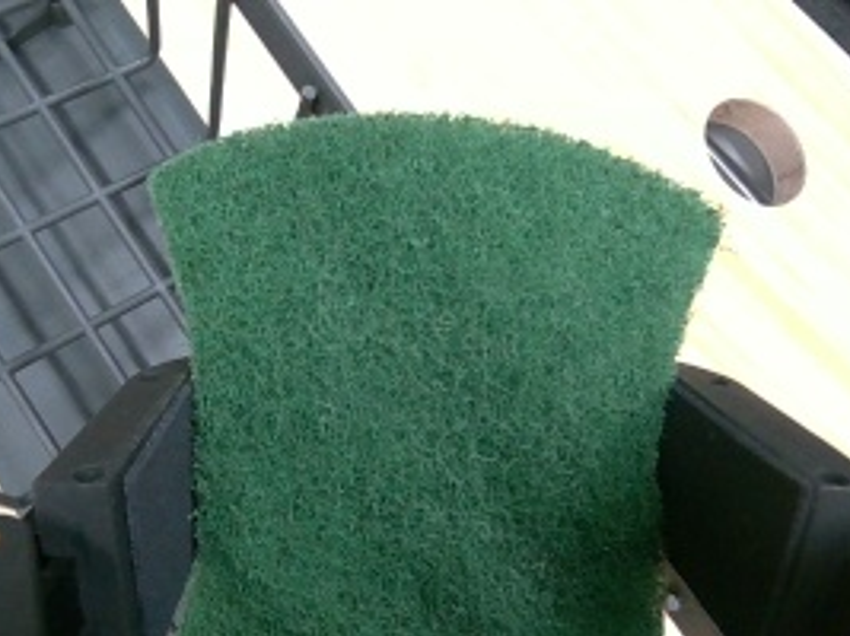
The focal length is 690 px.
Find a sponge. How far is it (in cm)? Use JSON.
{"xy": [440, 265], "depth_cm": 8.0}
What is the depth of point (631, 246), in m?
0.082
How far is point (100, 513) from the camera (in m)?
0.066
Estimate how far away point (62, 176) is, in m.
0.189
